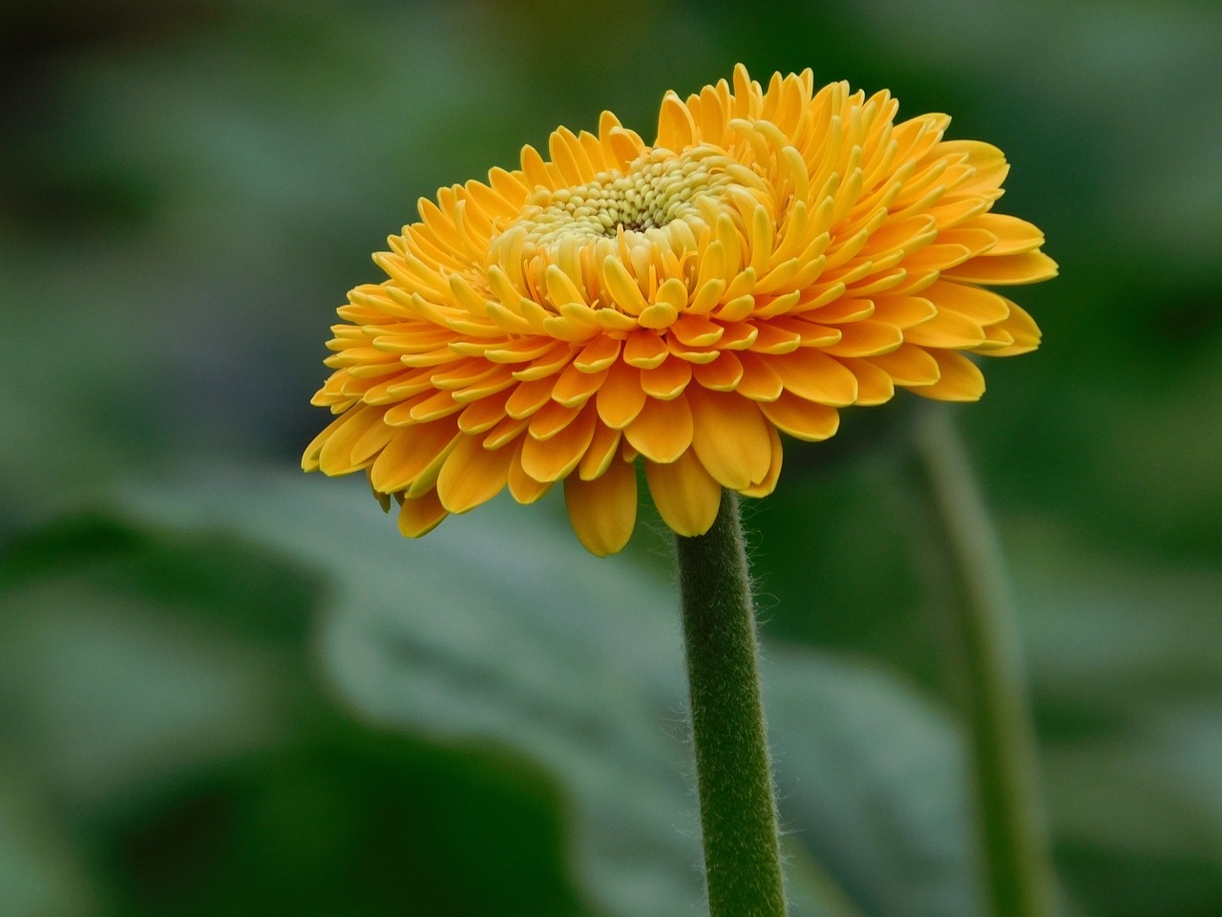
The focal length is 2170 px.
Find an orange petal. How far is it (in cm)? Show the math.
Location: (1004, 269)
Opposite edges: (942, 273), (1056, 266)
Span in pixels = sqrt((1056 - 942)^2 + (273 - 266)^2) = 114 px
Physical span ≈ 1.4 cm
Depth = focal length * physical span / span in pixels = 2170 * 1.4 / 114 = 26.6 cm
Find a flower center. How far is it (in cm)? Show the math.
Location: (629, 202)
Opposite edges: (493, 244), (732, 178)
Span in pixels = sqrt((732 - 493)^2 + (244 - 178)^2) = 248 px
Physical span ≈ 3.2 cm
Depth = focal length * physical span / span in pixels = 2170 * 3.2 / 248 = 28.0 cm
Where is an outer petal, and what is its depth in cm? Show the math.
Location: (729, 437)
Opposite edges: (698, 389), (754, 483)
Span in pixels = sqrt((754 - 698)^2 + (483 - 389)^2) = 109 px
Physical span ≈ 1.2 cm
Depth = focal length * physical span / span in pixels = 2170 * 1.2 / 109 = 23.9 cm
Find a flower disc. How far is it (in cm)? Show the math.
Location: (676, 305)
Opposite edges: (315, 439), (1030, 225)
Span in pixels = sqrt((1030 - 315)^2 + (439 - 225)^2) = 746 px
Physical span ≈ 8.7 cm
Depth = focal length * physical span / span in pixels = 2170 * 8.7 / 746 = 25.3 cm
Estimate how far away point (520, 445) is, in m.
0.251
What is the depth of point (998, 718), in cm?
37.4
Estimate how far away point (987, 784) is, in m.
0.374
